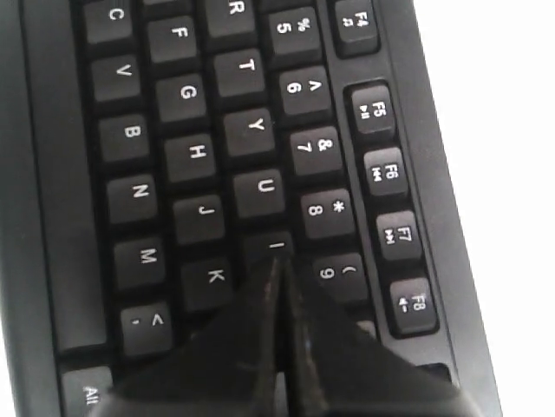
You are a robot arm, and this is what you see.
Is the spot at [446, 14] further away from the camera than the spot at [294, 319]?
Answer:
Yes
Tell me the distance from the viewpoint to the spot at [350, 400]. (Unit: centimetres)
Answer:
Approx. 5.2 centimeters
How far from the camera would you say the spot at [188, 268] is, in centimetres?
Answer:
Approx. 12.7 centimeters
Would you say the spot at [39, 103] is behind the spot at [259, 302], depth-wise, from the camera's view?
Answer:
Yes
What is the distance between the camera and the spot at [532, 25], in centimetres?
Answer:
Approx. 14.6 centimeters
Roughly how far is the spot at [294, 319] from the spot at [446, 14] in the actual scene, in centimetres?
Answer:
Approx. 12.1 centimeters
